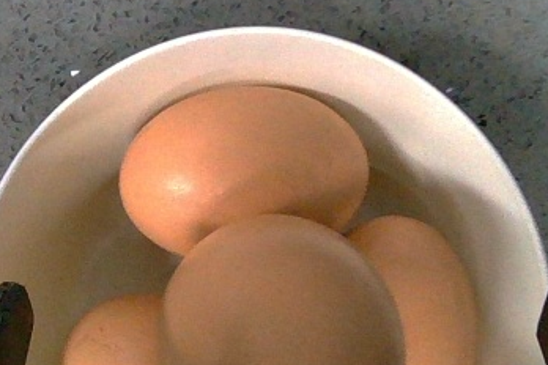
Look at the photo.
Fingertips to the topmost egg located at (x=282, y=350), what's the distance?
The straight-line distance between the gripper tips and the topmost egg located at (x=282, y=350) is 0.8cm.
